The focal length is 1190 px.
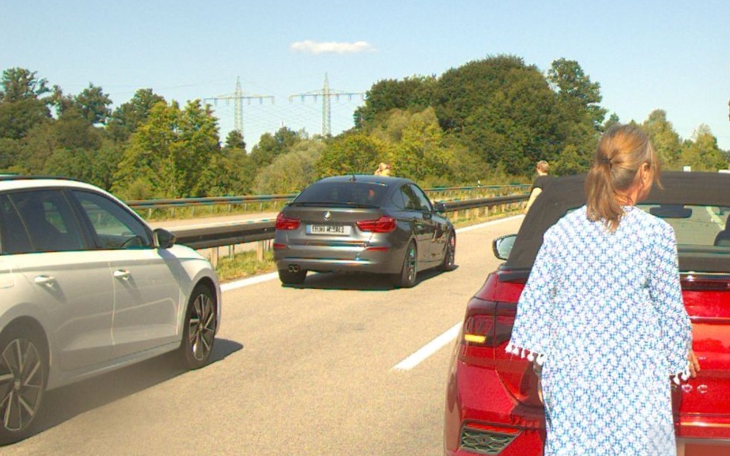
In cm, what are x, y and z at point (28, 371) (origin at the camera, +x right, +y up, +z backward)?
(-190, -77, -709)

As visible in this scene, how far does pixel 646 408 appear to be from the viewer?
344 cm

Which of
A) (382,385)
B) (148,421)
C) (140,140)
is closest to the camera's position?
(148,421)

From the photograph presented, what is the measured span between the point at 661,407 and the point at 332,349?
674 centimetres

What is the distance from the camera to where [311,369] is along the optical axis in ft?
31.4

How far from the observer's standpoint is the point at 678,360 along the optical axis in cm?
361

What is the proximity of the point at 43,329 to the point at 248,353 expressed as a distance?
3.19m

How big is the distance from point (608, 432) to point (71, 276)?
482 cm

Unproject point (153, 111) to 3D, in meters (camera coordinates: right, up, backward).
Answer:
(-12.55, 6.67, -72.66)

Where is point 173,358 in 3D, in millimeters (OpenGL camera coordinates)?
(-1447, -949, -9398)

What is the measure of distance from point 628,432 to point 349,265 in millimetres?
12138

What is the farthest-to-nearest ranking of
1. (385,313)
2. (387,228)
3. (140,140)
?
(140,140), (387,228), (385,313)

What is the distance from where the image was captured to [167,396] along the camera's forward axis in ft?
27.6

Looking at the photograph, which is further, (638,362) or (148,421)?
(148,421)

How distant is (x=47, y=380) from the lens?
24.0ft

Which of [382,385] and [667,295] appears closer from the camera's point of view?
[667,295]

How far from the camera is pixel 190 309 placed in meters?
9.24

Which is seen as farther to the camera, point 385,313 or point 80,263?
point 385,313

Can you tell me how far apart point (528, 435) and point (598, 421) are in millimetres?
608

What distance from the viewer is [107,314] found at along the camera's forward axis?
8.01m

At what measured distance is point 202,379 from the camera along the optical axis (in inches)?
357

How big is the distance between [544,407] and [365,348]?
6628 mm

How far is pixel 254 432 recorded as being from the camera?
7321 millimetres
